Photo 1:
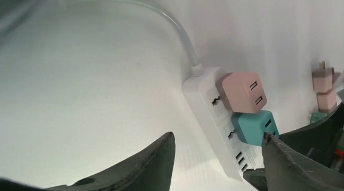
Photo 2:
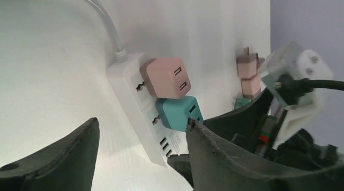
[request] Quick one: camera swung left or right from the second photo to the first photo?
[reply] left
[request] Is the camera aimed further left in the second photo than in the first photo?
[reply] no
